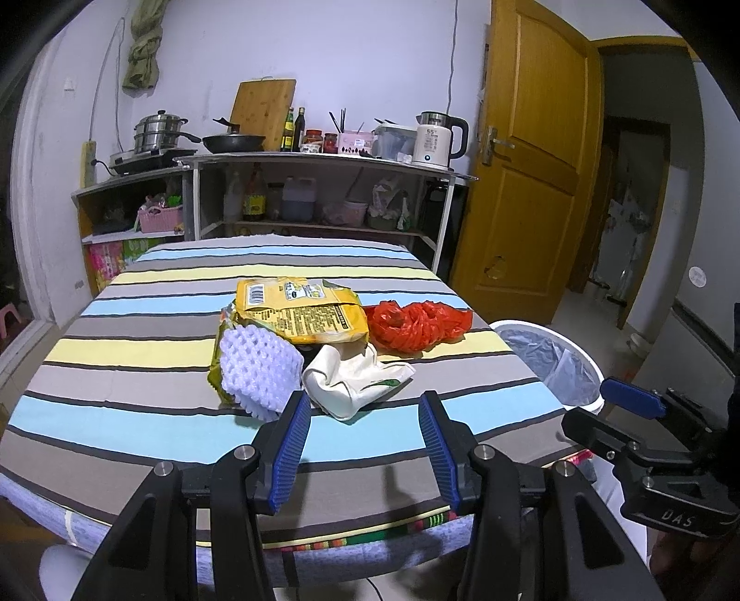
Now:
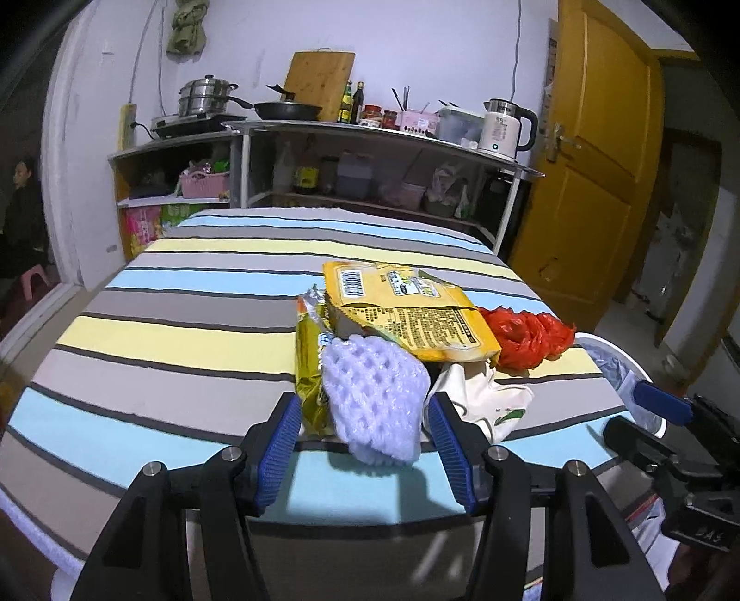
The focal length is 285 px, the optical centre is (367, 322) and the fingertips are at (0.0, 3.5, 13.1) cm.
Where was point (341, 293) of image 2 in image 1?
[246, 302]
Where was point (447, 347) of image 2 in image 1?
[320, 333]
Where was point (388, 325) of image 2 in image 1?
[276, 321]
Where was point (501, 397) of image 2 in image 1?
[381, 373]
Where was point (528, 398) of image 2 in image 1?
[407, 372]
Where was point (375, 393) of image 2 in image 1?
[245, 359]
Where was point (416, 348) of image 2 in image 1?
[295, 335]
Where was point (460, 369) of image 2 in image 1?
[331, 349]
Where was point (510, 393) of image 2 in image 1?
[392, 370]
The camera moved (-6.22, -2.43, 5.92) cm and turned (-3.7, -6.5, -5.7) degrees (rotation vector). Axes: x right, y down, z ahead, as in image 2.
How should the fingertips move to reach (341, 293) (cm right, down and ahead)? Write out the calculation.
Match in image 1: (246, 302)
Lens distortion: too large to triangulate
Depth ≈ 20.0 cm
Right of the camera = (x − centre x) × depth / focal length = (341 − 367) × 20.0 / 285 = -1.8 cm
Down from the camera = (y − centre y) × depth / focal length = (293 − 322) × 20.0 / 285 = -2.0 cm
Offset = (right, down, depth) − fingertips = (-1.8, -2.0, 20.0) − (0.0, 3.5, 13.1) = (-1.8, -5.5, 6.9) cm
Between the fingers? no
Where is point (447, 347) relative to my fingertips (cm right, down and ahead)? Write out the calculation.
Match in image 1: (320, 333)
Lens distortion: small
Corrected for the turn = (320, 333) rotated by (3.7, 6.5, 5.7) degrees = (353, 312)
Shift in x = 353 − 447 = -94 px
Pixels from centre = 353 − 367 = -14 px
Depth = (focal length × move right − pixels from centre × move ahead) / shift = (285 × (-6.22) − (-14) × 5.92) / (-94) = (-1772.7 − (-82.88)) / (-94) = -1689.82 / (-94) = 18.0 cm
Right of the camera = (x − centre x) × depth / focal length = (447 − 367) × 18.0 / 285 = 5.1 cm
Down from the camera = (y − centre y) × depth / focal length = (347 − 322) × 18.0 / 285 = 1.6 cm
Offset = (right, down, depth) − fingertips = (5.1, 1.6, 18.0) − (0.0, 3.5, 13.1) = (5.1, -1.9, 4.9) cm
Between the fingers? no
